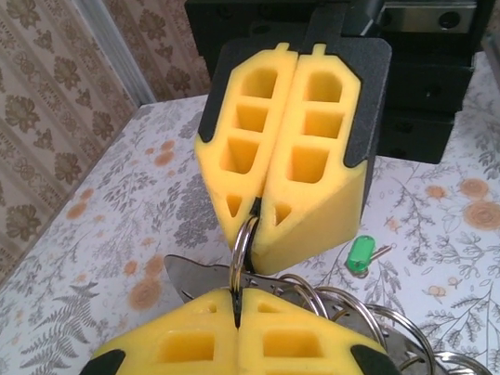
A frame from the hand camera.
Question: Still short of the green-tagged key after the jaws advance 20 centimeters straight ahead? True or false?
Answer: True

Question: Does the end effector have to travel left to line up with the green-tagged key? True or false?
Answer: False

